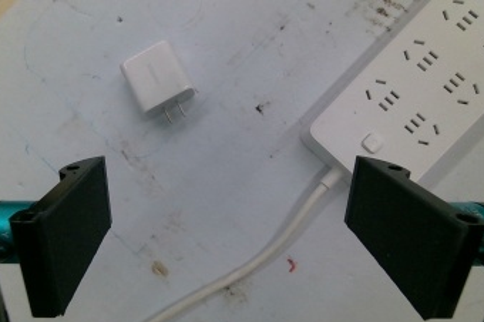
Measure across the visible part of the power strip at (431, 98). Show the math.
Actual size ≈ 8.6 cm
Edge pixels: (382, 51), (464, 131)
Size in pixels = √((464 − 382)² + (131 − 51)²) = 115 px
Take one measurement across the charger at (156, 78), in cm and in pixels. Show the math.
Actual size ≈ 5.2 cm
Edge pixels: (141, 51), (172, 107)
Size in pixels = √((172 − 141)² + (107 − 51)²) = 64 px
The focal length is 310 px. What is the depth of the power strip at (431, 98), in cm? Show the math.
Distance from the camera = focal length × actual size ÷ size in pixels = 310 × 8.6 ÷ 115 = 23.2 cm
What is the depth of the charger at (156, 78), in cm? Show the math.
Distance from the camera = focal length × actual size ÷ size in pixels = 310 × 5.2 ÷ 64 = 25.2 cm
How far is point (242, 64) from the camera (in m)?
0.276
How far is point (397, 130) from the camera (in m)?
0.233
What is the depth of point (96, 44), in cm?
28.8
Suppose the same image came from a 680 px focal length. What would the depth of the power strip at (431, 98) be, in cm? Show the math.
Distance from the camera = focal length × actual size ÷ size in pixels = 680 × 8.6 ÷ 115 = 50.9 cm
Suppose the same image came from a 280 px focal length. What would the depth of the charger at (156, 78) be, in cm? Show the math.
Distance from the camera = focal length × actual size ÷ size in pixels = 280 × 5.2 ÷ 64 = 22.8 cm
